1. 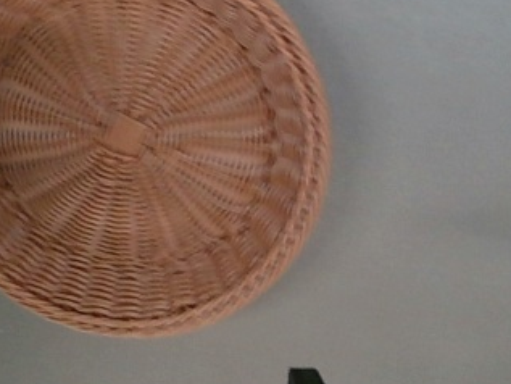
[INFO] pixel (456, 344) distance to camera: 53.4 centimetres
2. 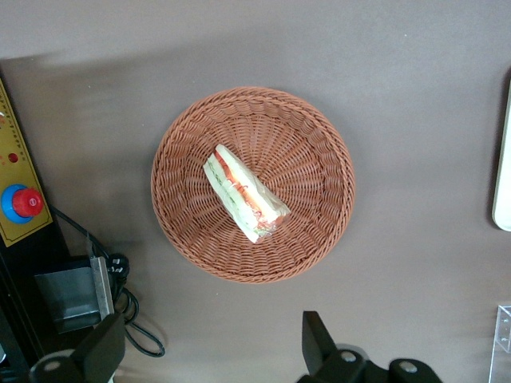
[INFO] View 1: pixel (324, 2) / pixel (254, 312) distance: 25.2 centimetres
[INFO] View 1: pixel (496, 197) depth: 49.6 centimetres
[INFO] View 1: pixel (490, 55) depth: 46.3 centimetres
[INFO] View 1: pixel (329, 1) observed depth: 45.0 centimetres
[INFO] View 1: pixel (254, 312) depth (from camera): 52.5 centimetres
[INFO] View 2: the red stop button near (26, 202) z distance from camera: 44.5 centimetres
